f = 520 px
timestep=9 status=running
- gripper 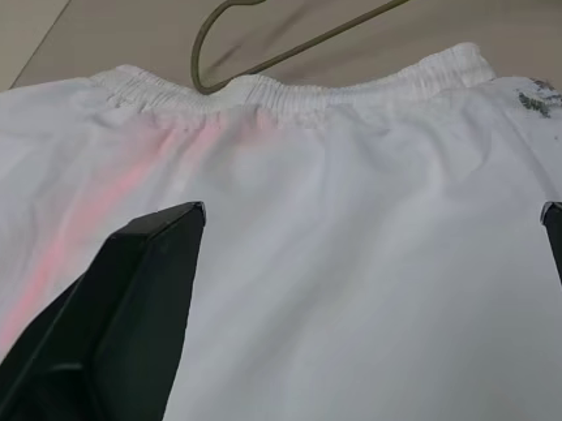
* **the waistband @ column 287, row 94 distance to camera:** 28.1 cm.
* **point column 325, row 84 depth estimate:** 30.1 cm.
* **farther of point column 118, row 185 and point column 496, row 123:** Point column 118, row 185.
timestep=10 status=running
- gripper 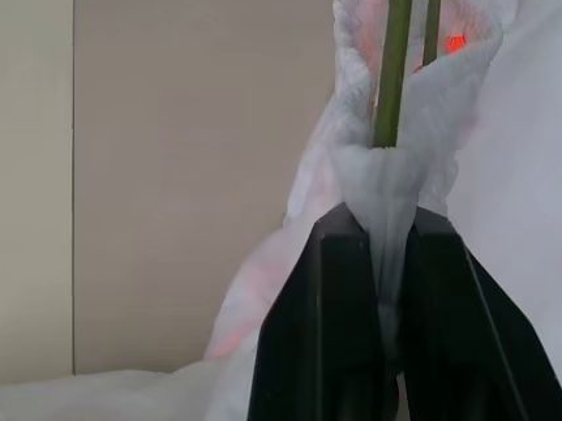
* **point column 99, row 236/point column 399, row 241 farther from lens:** Point column 99, row 236.
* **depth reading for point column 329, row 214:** 7.7 cm.
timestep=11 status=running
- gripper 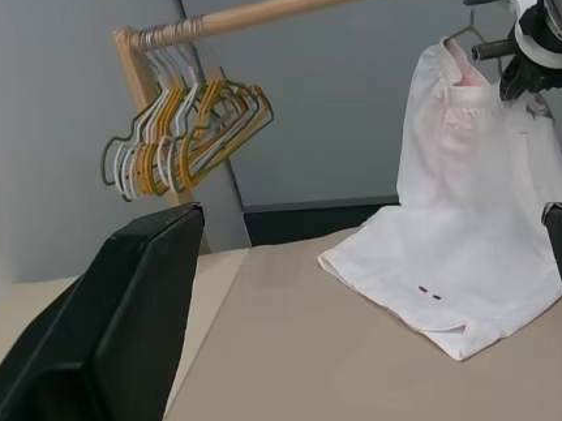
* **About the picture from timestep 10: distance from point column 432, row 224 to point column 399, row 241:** 0.5 cm.
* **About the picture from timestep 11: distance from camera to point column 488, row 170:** 57.2 cm.
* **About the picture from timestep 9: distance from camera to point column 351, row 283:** 20.6 cm.
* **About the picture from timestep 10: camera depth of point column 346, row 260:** 6.8 cm.
